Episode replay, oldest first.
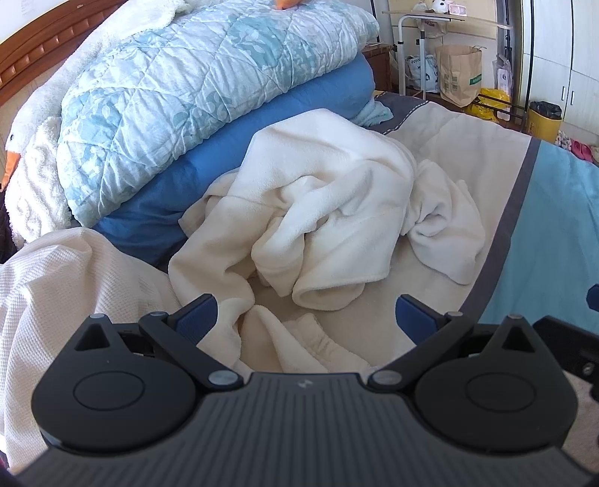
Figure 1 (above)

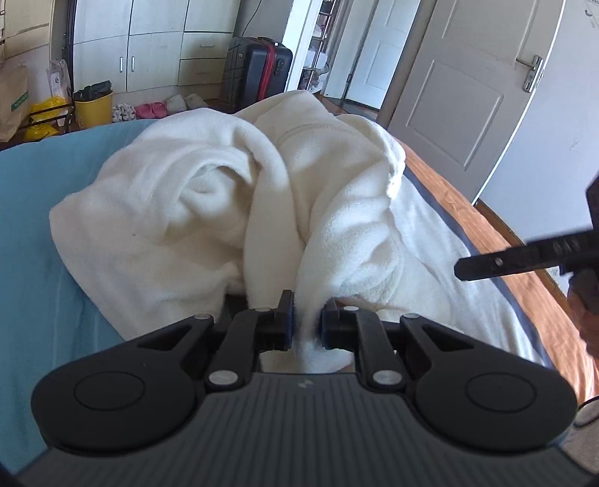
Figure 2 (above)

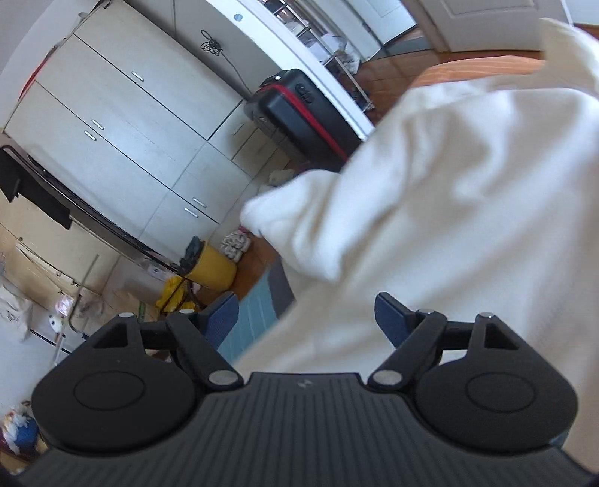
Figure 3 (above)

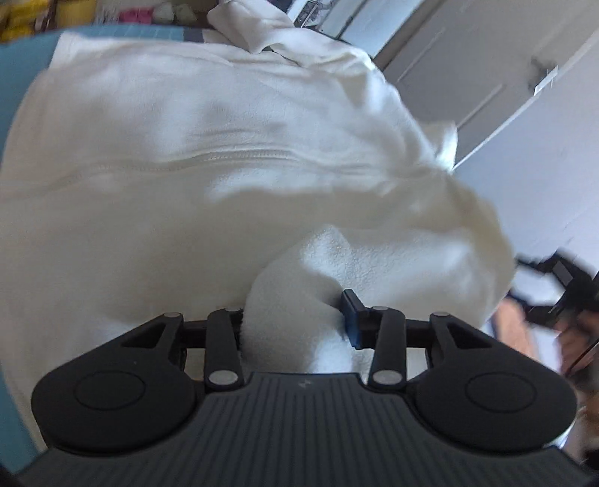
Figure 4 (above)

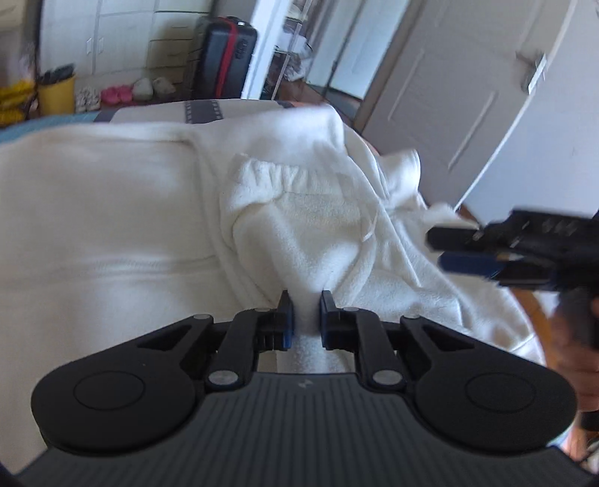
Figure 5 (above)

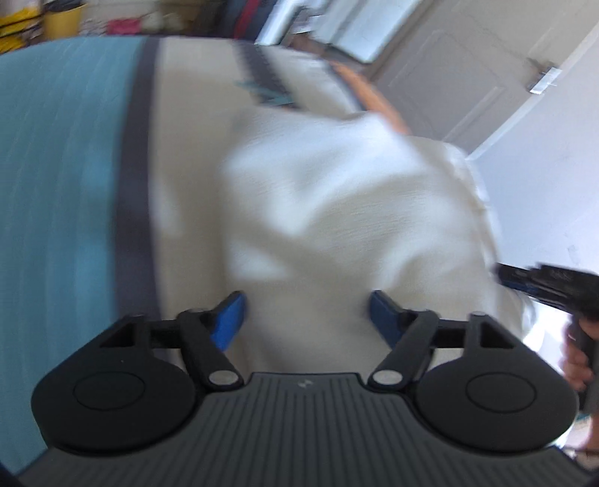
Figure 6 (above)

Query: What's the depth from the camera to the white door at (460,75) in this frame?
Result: around 1110 millimeters
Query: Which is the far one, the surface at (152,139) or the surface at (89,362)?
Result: the surface at (152,139)
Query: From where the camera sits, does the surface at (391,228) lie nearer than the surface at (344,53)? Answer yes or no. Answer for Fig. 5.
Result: yes
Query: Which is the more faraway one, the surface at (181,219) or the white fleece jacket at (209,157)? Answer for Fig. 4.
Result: the white fleece jacket at (209,157)
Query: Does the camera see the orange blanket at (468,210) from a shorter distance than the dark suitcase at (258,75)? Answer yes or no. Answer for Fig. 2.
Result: yes
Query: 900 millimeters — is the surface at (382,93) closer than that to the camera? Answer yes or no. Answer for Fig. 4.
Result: yes
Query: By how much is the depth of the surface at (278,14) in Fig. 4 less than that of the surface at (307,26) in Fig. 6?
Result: 1576 millimeters
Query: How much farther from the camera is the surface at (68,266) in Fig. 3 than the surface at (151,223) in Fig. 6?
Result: 1134 millimeters
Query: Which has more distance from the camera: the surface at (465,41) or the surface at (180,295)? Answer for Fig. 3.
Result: the surface at (180,295)
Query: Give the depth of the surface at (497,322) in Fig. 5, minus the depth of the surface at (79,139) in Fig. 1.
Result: -40 millimeters
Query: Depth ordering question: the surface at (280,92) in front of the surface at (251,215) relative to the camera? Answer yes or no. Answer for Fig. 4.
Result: no
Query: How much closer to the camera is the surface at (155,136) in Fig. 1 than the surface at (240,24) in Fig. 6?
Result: 489 millimeters
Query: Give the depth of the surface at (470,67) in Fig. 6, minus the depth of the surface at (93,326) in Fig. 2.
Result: 900 millimeters
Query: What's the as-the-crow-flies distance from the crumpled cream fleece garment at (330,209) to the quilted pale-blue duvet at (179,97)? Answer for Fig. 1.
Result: around 241 millimeters
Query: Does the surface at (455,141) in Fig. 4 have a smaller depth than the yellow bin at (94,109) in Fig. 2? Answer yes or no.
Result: yes
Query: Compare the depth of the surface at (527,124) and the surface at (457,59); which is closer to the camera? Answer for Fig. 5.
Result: the surface at (527,124)
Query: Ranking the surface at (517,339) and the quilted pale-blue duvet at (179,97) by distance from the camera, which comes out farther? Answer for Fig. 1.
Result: the quilted pale-blue duvet at (179,97)
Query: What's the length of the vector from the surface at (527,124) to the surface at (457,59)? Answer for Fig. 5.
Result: around 483 millimeters
